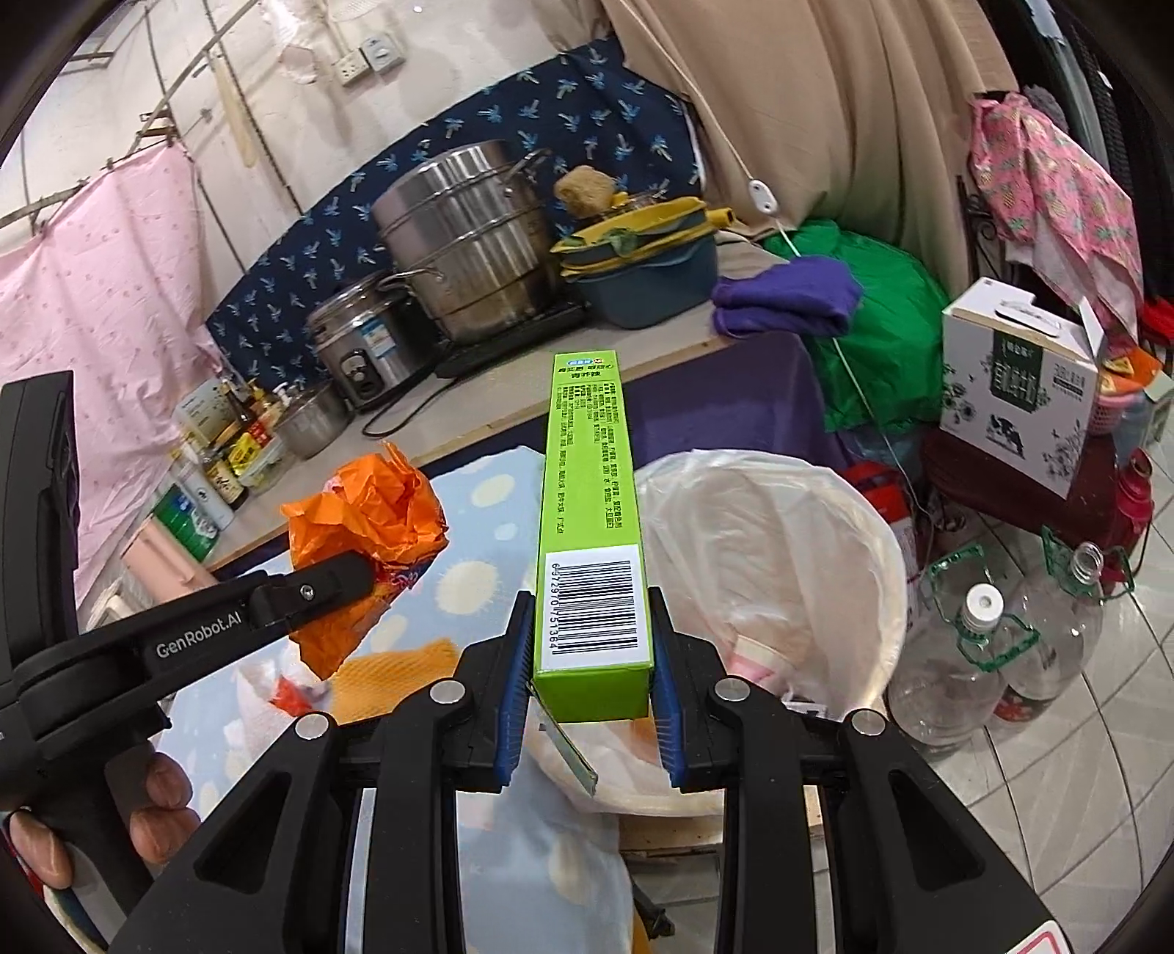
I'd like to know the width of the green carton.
2.6 cm, roughly.

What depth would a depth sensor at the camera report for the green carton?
It's about 9.6 cm away.

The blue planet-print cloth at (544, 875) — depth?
Maybe 18.6 cm.

